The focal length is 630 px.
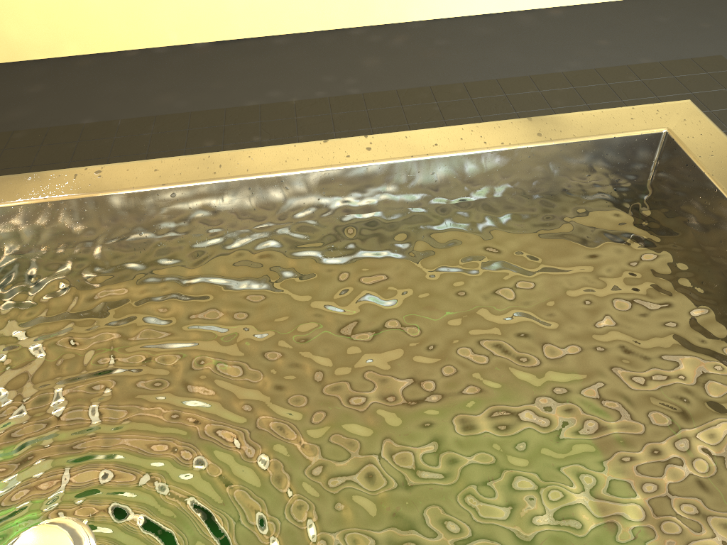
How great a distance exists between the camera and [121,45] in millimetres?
3310

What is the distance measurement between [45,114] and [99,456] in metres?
2.48

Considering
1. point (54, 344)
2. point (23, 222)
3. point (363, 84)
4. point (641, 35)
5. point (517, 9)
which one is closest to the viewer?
point (54, 344)

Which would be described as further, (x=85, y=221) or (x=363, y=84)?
(x=363, y=84)

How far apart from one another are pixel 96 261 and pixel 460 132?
717 millimetres

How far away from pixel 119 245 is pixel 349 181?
0.45 m

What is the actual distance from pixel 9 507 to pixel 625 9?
3.60 meters

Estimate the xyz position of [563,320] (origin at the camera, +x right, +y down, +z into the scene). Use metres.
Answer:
(0.32, 0.09, 0.99)

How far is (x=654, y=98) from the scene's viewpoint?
8.86 feet

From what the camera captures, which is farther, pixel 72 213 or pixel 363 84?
pixel 363 84

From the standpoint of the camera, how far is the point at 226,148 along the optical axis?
8.47ft

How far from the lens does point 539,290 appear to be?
104 cm

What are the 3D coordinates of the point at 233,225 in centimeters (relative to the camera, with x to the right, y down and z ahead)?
(-25, -7, 119)

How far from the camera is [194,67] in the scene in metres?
3.14

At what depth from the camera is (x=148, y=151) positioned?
2.60m

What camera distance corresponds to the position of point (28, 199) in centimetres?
111

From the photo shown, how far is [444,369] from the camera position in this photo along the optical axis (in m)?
0.93

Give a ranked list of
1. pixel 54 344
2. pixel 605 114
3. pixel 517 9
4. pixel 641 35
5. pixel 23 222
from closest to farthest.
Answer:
pixel 54 344 → pixel 23 222 → pixel 605 114 → pixel 641 35 → pixel 517 9

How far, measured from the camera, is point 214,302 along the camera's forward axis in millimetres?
1057

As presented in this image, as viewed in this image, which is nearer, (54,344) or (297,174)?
(54,344)

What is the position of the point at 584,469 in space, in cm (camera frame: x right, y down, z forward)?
(28, 26, 80)

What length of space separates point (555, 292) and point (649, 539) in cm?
41

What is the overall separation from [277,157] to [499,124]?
0.43m
